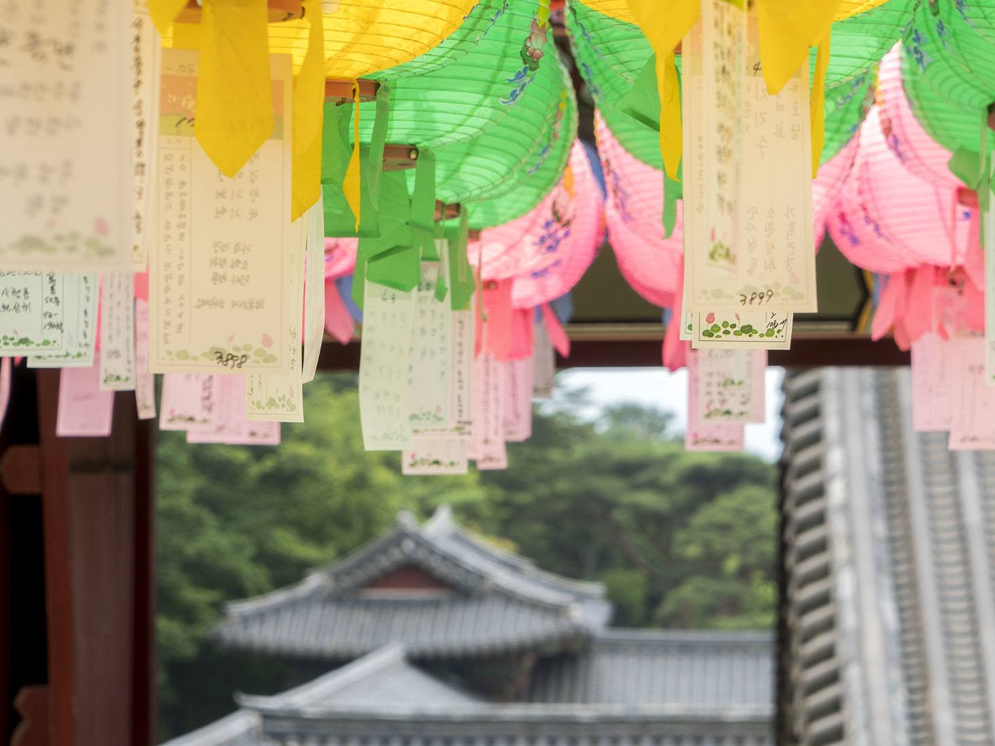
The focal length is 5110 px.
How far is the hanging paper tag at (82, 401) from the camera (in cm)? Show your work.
Edges: (85, 367), (85, 436)
Actual size ≈ 8.1 cm
Size in the image = 436 - 367 = 69 px
Distance = focal length * actual size / size in the image = 5110 * 8.1 / 69 = 599.9 cm
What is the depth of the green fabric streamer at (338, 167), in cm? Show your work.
Edges: (335, 103), (339, 237)
Actual size ≈ 12.9 cm
Size in the image = sqrt((339 - 335)^2 + (237 - 103)^2) = 134 px
Distance = focal length * actual size / size in the image = 5110 * 12.9 / 134 = 491.9 cm
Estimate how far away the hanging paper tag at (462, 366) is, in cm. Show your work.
Edges: (463, 310), (462, 438)
Actual size ≈ 13.4 cm
Size in the image = sqrt((463 - 462)^2 + (438 - 310)^2) = 128 px
Distance = focal length * actual size / size in the image = 5110 * 13.4 / 128 = 535.0 cm
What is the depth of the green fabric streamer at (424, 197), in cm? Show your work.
Edges: (422, 148), (422, 260)
Actual size ≈ 11.2 cm
Size in the image = 260 - 148 = 112 px
Distance = focal length * actual size / size in the image = 5110 * 11.2 / 112 = 511.0 cm
